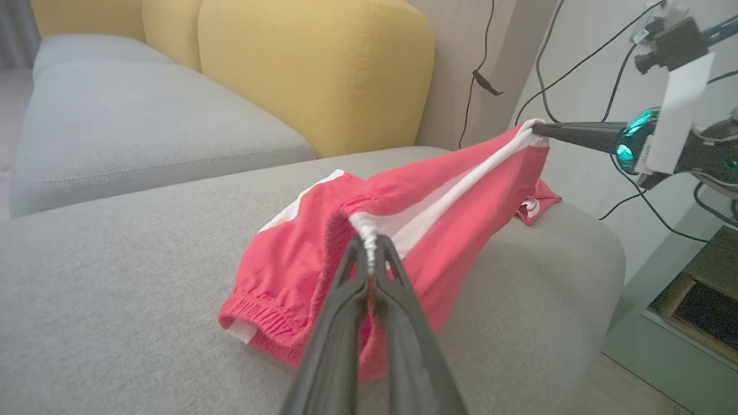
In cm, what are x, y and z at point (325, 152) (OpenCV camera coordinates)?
(-12.0, -18.6, 77.6)

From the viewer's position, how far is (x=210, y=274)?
0.249 meters

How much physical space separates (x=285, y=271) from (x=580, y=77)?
896 mm

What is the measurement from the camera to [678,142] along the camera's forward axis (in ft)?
0.654

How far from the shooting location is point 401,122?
80.4 cm

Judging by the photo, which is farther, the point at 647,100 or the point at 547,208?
the point at 647,100

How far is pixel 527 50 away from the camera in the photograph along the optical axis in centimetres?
73.5

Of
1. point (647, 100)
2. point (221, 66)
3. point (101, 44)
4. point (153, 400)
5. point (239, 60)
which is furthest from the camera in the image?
point (101, 44)

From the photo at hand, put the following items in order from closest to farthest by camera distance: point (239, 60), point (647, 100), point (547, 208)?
point (547, 208) → point (647, 100) → point (239, 60)

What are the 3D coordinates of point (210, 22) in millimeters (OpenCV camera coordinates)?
(-654, -818, 1129)

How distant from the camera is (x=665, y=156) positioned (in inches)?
8.17

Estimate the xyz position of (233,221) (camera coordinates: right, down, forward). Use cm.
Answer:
(-15.3, 0.2, 31.6)

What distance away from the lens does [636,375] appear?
66.9 centimetres

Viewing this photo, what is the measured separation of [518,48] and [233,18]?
950 mm

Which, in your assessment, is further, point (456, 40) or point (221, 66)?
point (221, 66)

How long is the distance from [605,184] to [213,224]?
925 mm

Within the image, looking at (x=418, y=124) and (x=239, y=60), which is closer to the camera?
(x=418, y=124)

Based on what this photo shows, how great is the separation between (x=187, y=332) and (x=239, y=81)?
3.595 feet

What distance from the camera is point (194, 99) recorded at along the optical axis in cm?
75.9

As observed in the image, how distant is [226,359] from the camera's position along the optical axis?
0.635 feet

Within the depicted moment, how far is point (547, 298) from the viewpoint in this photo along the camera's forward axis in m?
0.328

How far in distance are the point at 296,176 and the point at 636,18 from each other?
855 millimetres

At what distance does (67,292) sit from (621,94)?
104.7 cm
